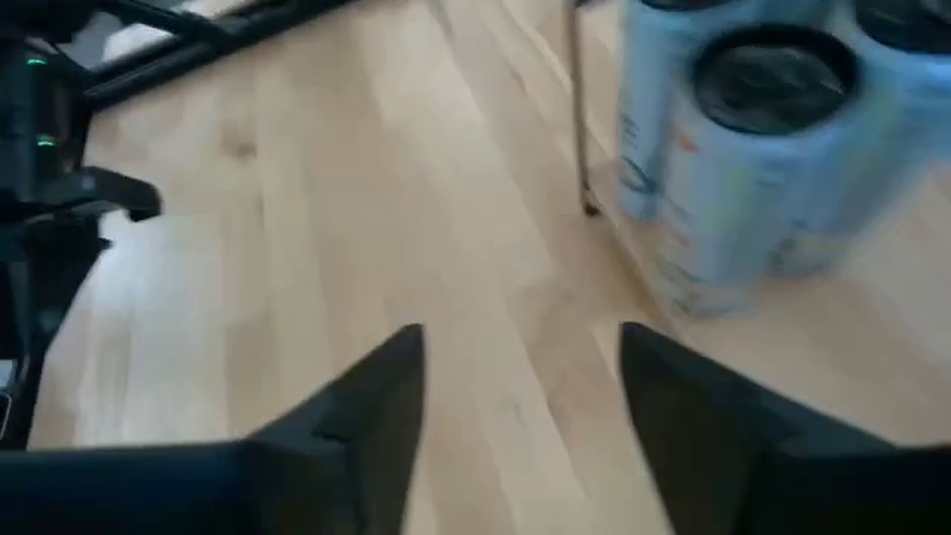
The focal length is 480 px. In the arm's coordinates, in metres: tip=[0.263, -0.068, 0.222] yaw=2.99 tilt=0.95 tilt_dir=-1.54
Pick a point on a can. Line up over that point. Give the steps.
Can: pixel (672, 27)
Going straight down, the gripper lands at: (579, 487)
Gap right in the picture ≈ 0.066 m
Gap up in the picture ≈ 0.145 m
Picture right, in the arm's axes = (cos(yaw), sin(yaw)) = (cos(2.99), sin(2.99)) = (-0.989, 0.151)
Picture up, in the arm's axes = (-sin(yaw), cos(yaw)) = (-0.151, -0.989)
Move = gap right × picture right + gap up × picture up = 0.066 × (-0.989, 0.151) + 0.145 × (-0.151, -0.989) = (-0.087, -0.133) m
Target = tip + move = (0.263, -0.068) + (-0.087, -0.133) = (0.176, -0.201) m
Distance to move = √((-0.087)² + (-0.133)²) = 0.159 m
Lined up before the move (within 0.02 m)? 0.159 ≥ 0.02, so no
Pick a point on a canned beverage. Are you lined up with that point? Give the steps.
Canned beverage: pixel (767, 97)
Going straight down, the gripper lands at: (579, 487)
Gap right in the picture ≈ 0.090 m
Gap up in the picture ≈ 0.101 m
Picture right, in the arm's axes = (cos(yaw), sin(yaw)) = (cos(2.99), sin(2.99)) = (-0.989, 0.151)
Picture up, in the arm's axes = (-sin(yaw), cos(yaw)) = (-0.151, -0.989)
Move = gap right × picture right + gap up × picture up = 0.090 × (-0.989, 0.151) + 0.101 × (-0.151, -0.989) = (-0.104, -0.086) m
Target = tip + move = (0.263, -0.068) + (-0.104, -0.086) = (0.159, -0.154) m
Distance to move = √((-0.104)² + (-0.086)²) = 0.135 m
Lined up (within 0.02 m)? 0.135 ≥ 0.02, so no
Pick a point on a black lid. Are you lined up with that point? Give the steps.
Black lid: pixel (777, 69)
Going straight down, the gripper lands at: (579, 487)
Gap right in the picture ≈ 0.098 m
Gap up in the picture ≈ 0.114 m
Picture right, in the arm's axes = (cos(yaw), sin(yaw)) = (cos(2.99), sin(2.99)) = (-0.989, 0.151)
Picture up, in the arm's axes = (-sin(yaw), cos(yaw)) = (-0.151, -0.989)
Move = gap right × picture right + gap up × picture up = 0.098 × (-0.989, 0.151) + 0.114 × (-0.151, -0.989) = (-0.114, -0.098) m
Target = tip + move = (0.263, -0.068) + (-0.114, -0.098) = (0.149, -0.166) m
Distance to move = √((-0.114)² + (-0.098)²) = 0.150 m
Lined up (within 0.02 m)? 0.150 ≥ 0.02, so no
